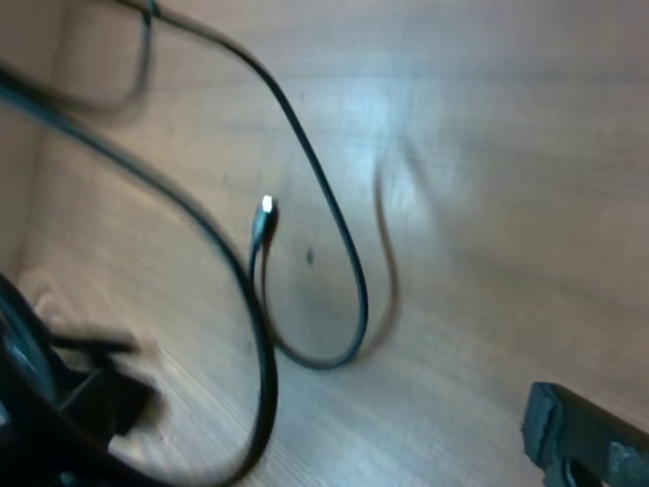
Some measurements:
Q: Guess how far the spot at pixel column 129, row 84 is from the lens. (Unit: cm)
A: About 55.7 centimetres.
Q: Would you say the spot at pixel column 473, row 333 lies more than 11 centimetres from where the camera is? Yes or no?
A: Yes.
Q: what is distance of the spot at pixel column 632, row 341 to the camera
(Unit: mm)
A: About 195 millimetres.
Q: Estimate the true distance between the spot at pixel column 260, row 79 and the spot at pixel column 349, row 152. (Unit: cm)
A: About 13.0 centimetres.
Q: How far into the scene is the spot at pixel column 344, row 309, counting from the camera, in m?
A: About 0.305 metres.
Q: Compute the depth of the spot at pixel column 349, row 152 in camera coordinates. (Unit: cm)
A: About 31.1 centimetres.
